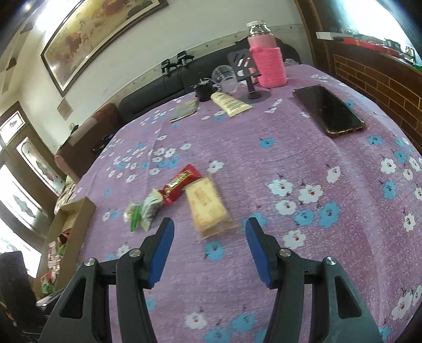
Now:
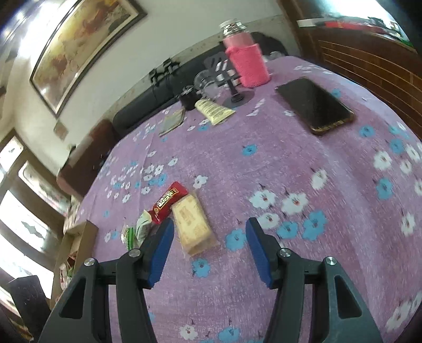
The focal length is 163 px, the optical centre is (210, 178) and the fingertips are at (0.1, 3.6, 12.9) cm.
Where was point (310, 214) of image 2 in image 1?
[325, 204]
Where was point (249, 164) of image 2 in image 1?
[267, 155]
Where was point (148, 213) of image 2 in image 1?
[158, 192]
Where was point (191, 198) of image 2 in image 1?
[207, 181]
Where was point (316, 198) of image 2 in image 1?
[330, 190]
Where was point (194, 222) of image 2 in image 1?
[210, 204]
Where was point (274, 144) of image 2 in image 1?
[291, 140]
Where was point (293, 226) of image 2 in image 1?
[309, 214]
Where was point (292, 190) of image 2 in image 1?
[308, 182]
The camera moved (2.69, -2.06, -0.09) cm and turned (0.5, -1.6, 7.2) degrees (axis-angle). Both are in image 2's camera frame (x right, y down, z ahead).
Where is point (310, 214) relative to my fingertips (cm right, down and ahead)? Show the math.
Same point in image 1: (325, 204)
Lens distortion: too large to triangulate
Estimated depth ≈ 12.6 cm
Right of the camera ≈ 9.2 cm
Down from the camera ≈ 3.3 cm
From the fingertips = (right, down, depth) − fingertips = (9.2, 3.3, 12.6) − (0.1, 3.6, 12.9) = (9.1, -0.3, -0.3) cm
Between the fingers? no
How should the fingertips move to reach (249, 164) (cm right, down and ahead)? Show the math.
Same point in image 1: (267, 155)
Lens distortion: too large to triangulate
Estimated depth ≈ 20.2 cm
Right of the camera ≈ 5.0 cm
Down from the camera ≈ -1.8 cm
From the fingertips = (right, down, depth) − fingertips = (5.0, -1.8, 20.2) − (0.1, 3.6, 12.9) = (4.9, -5.4, 7.3) cm
Between the fingers? no
